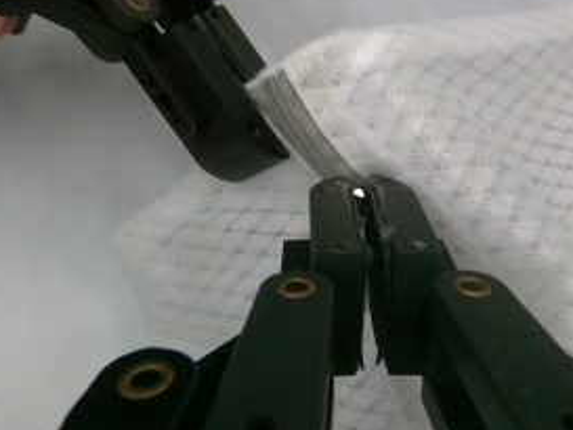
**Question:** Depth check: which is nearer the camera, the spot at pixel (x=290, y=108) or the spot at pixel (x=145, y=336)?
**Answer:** the spot at pixel (x=290, y=108)

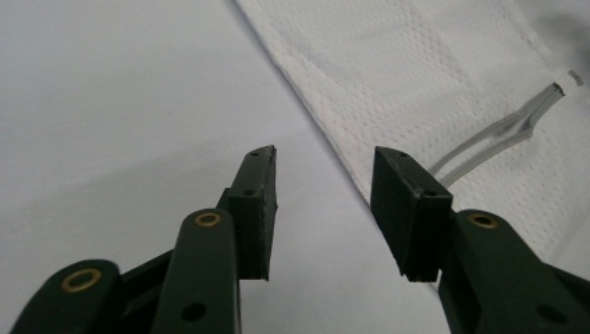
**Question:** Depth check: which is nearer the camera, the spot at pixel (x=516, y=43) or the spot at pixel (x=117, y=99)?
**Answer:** the spot at pixel (x=117, y=99)

